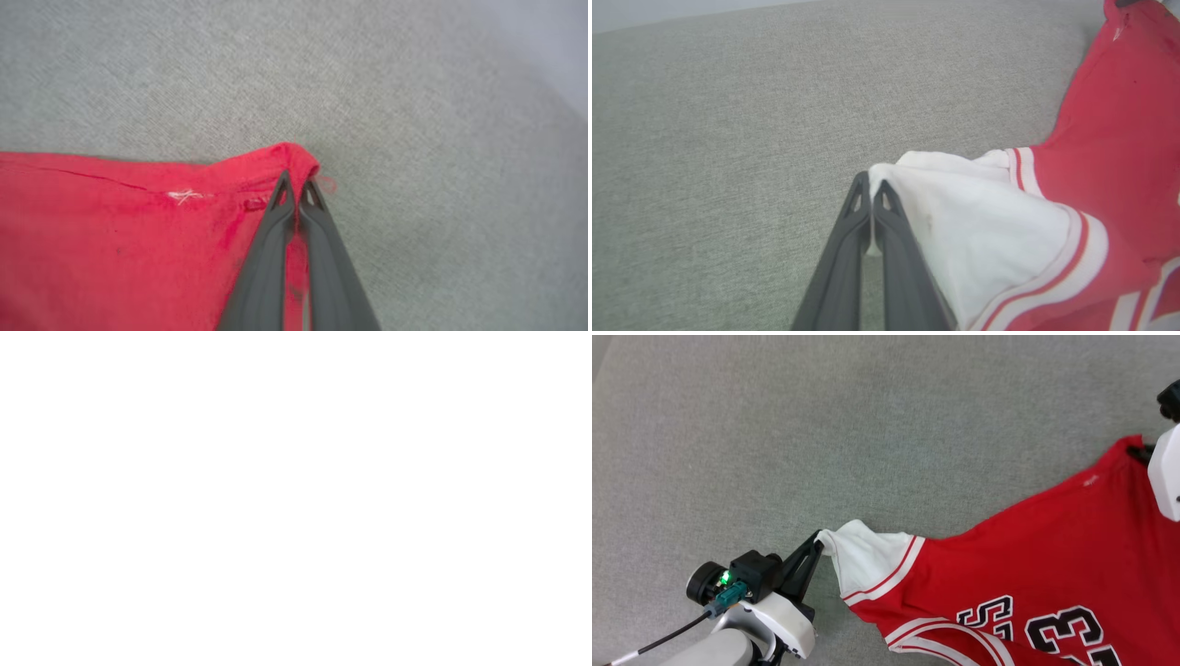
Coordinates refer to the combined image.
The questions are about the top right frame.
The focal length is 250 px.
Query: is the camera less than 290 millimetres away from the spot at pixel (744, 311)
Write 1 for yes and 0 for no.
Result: 1
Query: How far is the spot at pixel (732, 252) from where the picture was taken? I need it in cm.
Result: 13.6 centimetres
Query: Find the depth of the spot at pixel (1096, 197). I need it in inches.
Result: 6.1 inches
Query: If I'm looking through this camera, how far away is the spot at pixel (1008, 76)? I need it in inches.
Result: 9.0 inches
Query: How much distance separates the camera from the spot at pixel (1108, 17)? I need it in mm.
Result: 263 millimetres
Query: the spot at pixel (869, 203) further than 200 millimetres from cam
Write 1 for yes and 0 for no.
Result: 0
